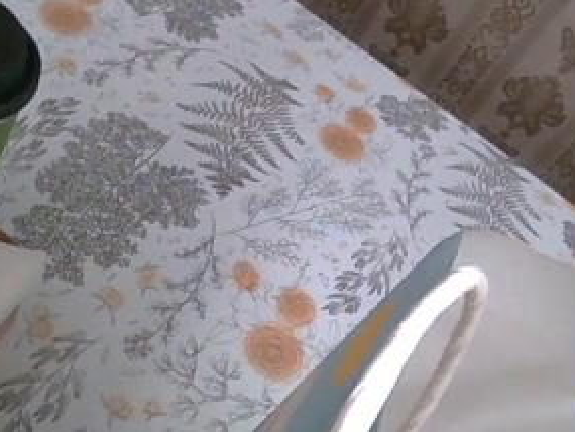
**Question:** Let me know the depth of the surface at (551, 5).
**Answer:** 71 centimetres.

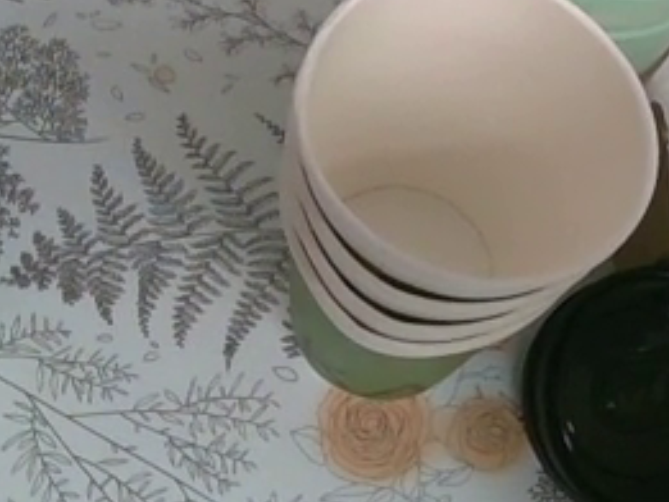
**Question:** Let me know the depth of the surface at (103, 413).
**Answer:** 35 centimetres.

